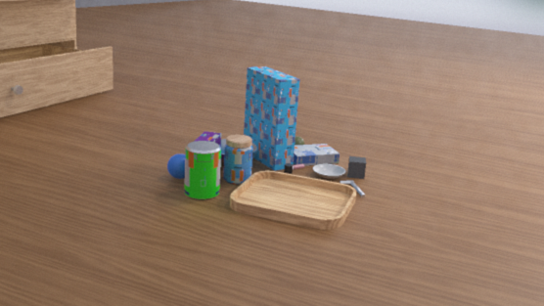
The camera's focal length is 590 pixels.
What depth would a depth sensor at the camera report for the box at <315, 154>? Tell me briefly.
About 1.49 m from the camera.
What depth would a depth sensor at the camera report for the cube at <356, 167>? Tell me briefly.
About 1.42 m from the camera.
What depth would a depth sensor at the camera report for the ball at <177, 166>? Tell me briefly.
About 1.32 m from the camera.
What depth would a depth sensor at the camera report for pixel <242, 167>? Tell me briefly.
About 1.32 m from the camera.
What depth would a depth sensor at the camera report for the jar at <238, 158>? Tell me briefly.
About 1.31 m from the camera.
